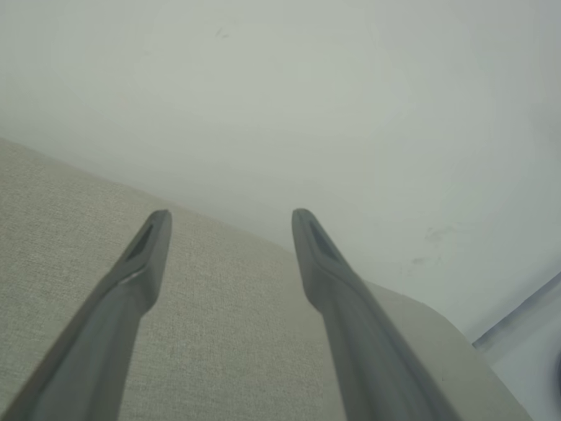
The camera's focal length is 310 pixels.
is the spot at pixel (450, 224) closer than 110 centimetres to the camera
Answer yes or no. yes
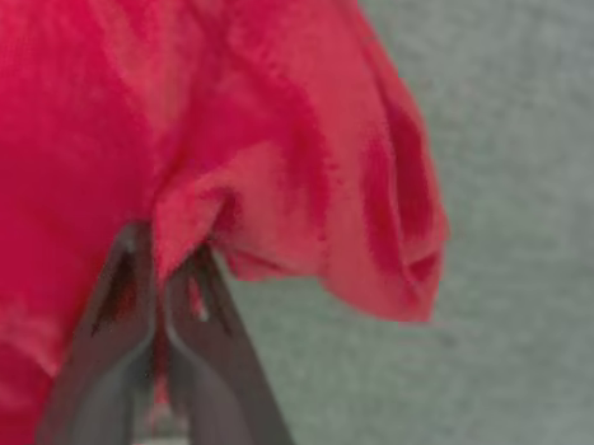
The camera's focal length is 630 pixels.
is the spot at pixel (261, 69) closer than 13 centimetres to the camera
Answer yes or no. yes
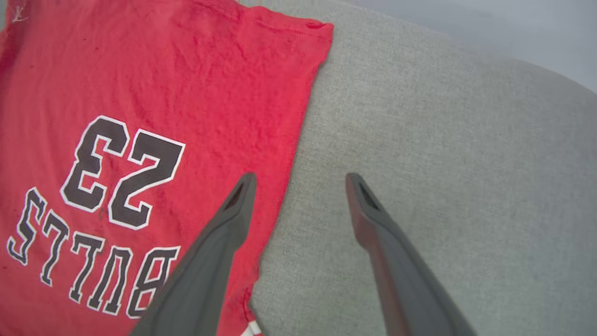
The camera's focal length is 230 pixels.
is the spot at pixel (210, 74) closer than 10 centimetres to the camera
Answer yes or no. no
